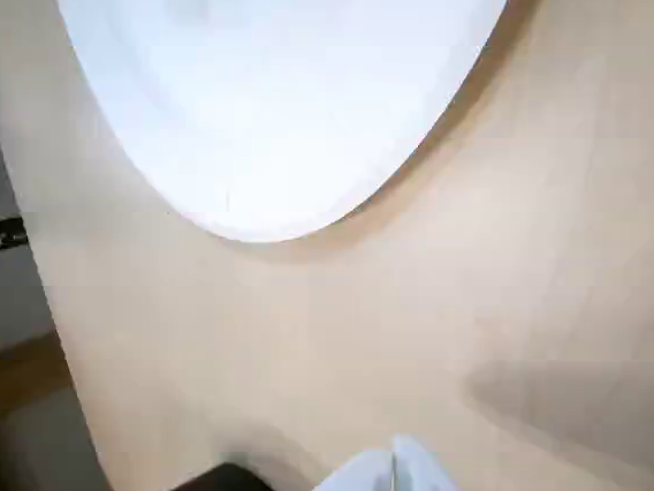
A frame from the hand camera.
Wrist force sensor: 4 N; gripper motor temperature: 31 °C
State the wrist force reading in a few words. 4 N
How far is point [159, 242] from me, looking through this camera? About 0.18m
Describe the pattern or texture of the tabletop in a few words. Smooth, plain pale wood look
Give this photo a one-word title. Tabletop
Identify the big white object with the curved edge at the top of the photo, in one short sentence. It looks like a white plate or shallow dish.
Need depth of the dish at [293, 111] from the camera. About 0.11m
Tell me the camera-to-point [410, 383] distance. About 0.11m
